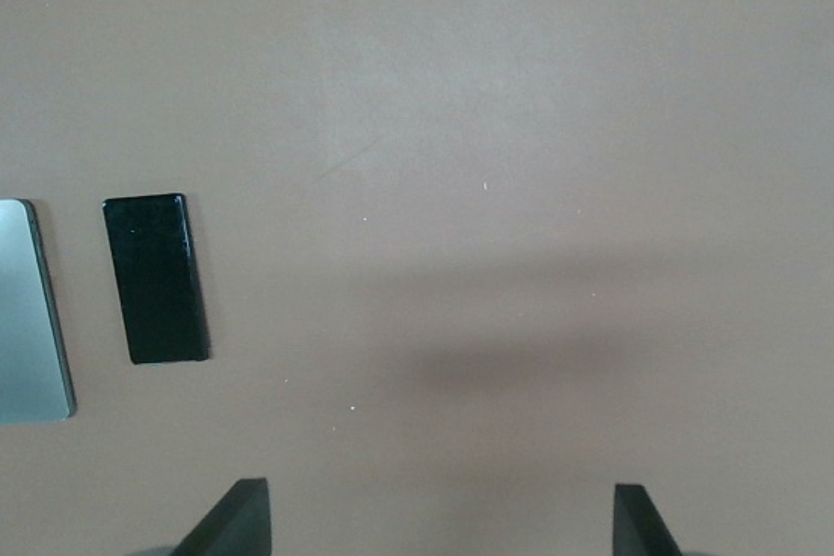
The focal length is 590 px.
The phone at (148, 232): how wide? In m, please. ~0.074 meters
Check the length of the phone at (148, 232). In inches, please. ~6.1 inches
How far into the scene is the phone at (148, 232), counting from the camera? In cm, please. ~53.2 centimeters
